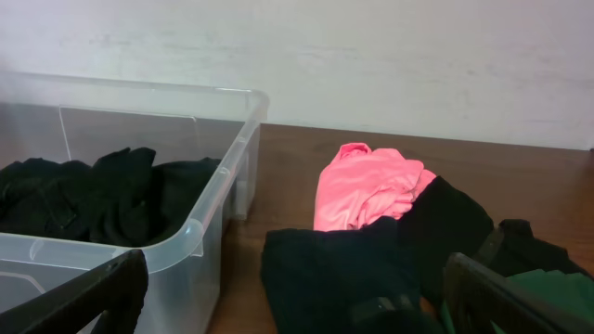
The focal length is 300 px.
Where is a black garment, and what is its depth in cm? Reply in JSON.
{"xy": [339, 275], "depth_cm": 24.8}
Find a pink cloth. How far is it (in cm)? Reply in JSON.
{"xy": [372, 184], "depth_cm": 34.9}
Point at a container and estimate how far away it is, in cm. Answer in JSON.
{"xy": [72, 119], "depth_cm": 40.2}
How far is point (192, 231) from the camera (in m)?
0.16
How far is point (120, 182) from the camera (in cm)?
26.5
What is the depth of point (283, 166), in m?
0.48
